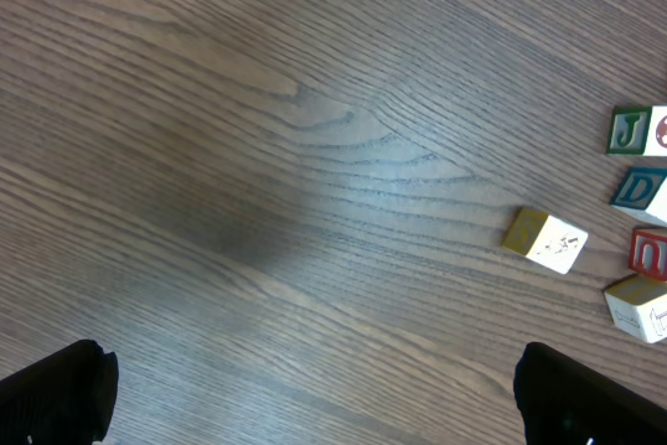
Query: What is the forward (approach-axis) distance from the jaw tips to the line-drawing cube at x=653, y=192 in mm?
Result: 165 mm
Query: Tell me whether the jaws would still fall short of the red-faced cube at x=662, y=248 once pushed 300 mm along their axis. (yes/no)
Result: no
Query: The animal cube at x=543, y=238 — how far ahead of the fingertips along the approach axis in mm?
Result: 150 mm
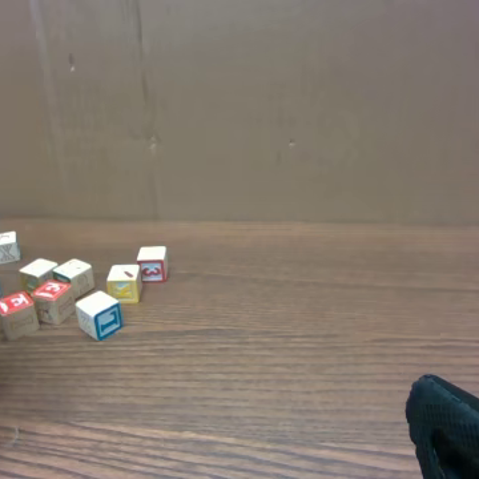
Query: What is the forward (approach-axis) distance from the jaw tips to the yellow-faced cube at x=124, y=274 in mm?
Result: 321 mm
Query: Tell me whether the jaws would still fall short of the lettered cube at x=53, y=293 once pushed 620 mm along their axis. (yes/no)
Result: no
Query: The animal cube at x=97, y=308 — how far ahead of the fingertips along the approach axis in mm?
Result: 261 mm
